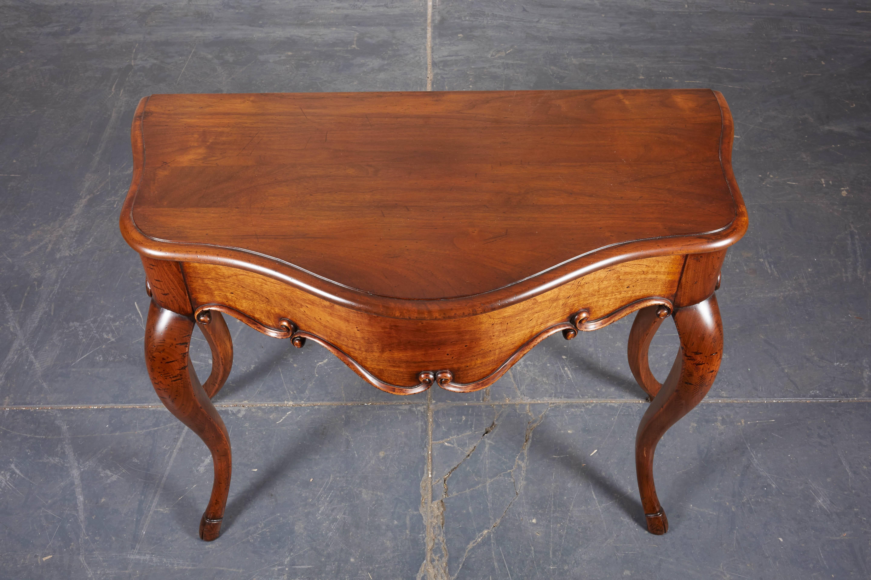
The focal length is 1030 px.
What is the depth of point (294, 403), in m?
2.531
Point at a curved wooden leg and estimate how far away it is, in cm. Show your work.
Pixel: (187, 402)
Edges: (152, 301), (217, 536)
Apparent size = √((217 - 152)² + (536 - 301)²) = 244 px
Physical size ≈ 45.1 cm
Distance from the camera = focal length · physical size / apparent size = 1030 · 45.1 / 244 = 190.4 cm
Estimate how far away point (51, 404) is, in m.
2.516
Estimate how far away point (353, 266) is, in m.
1.652
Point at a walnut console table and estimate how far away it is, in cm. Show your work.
Pixel: (434, 237)
Edges: (129, 242), (743, 233)
Apparent size = √((743 - 129)² + (242 - 233)²) = 614 px
Physical size ≈ 106.0 cm
Distance from the camera = focal length · physical size / apparent size = 1030 · 106.0 / 614 = 177.8 cm
